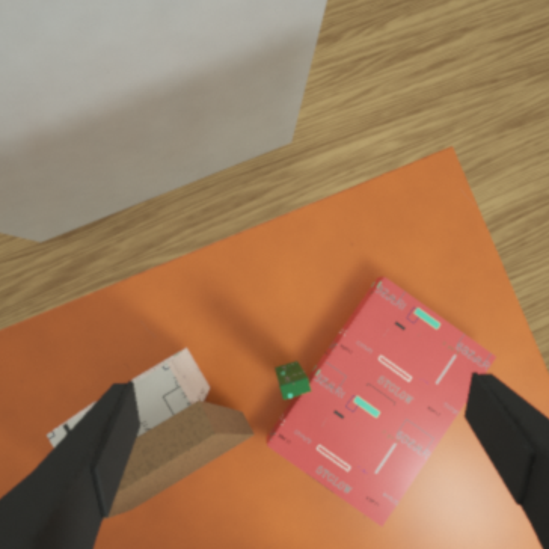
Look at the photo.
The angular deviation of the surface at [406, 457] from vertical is 90 deg.
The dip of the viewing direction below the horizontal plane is 87 deg.
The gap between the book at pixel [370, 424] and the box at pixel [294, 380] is 1.0 centimetres.
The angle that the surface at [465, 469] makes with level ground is 0 deg.
